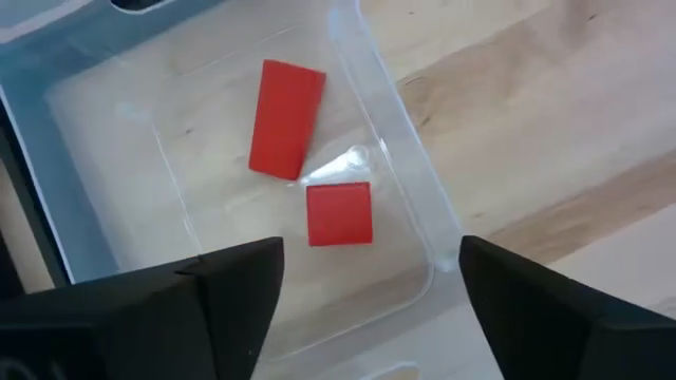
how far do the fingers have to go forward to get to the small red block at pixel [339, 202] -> 6.5 centimeters ahead.
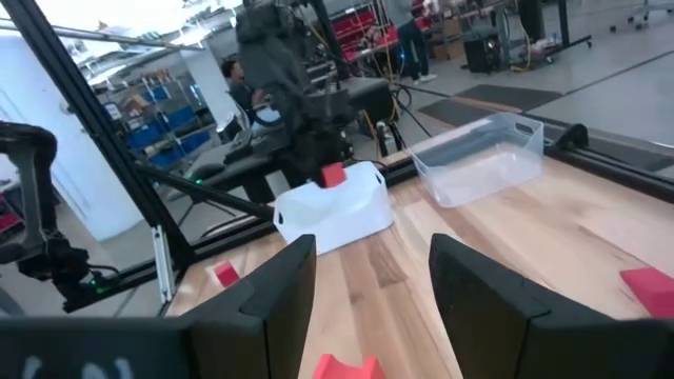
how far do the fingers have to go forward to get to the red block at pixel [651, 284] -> 16.4 centimeters ahead.
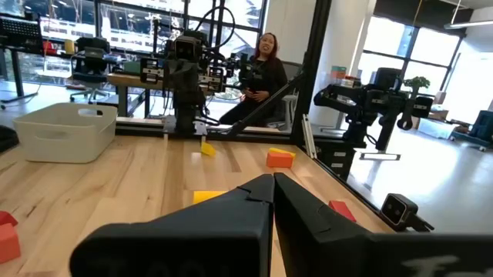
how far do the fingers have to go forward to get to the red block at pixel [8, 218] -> 16.2 centimeters ahead.
